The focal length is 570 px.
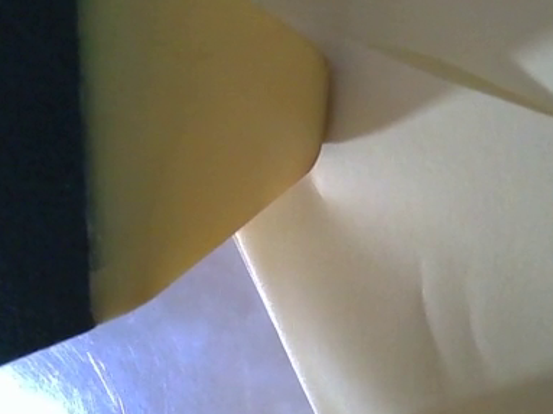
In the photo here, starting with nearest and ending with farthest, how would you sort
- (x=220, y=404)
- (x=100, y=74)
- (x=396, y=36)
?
(x=100, y=74) < (x=396, y=36) < (x=220, y=404)

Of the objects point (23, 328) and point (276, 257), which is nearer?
point (23, 328)

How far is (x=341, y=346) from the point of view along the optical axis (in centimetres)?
8.6

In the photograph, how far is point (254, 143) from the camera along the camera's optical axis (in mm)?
64

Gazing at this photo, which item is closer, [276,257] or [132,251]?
[132,251]

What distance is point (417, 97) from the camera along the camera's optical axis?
72 mm

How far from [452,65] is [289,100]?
0.067 feet

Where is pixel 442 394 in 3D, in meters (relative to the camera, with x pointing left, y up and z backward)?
(-0.024, -0.027, -0.077)

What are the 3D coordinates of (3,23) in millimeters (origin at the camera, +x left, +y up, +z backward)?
(20, 13, -44)

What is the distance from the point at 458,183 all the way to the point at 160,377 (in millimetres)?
72

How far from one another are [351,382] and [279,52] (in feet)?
0.166

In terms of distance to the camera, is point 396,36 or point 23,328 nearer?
point 23,328

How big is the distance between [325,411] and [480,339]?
0.100 feet

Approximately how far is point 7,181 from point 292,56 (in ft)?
0.111

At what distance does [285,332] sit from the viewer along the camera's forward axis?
0.092m

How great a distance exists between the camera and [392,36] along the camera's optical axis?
7.3 cm

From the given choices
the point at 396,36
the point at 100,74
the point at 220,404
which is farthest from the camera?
the point at 220,404

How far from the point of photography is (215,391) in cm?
10.4

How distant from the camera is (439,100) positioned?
2.79 inches

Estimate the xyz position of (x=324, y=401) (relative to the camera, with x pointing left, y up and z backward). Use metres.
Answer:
(-0.008, -0.032, -0.090)

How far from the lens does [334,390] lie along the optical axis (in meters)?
0.088

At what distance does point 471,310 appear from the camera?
73 mm
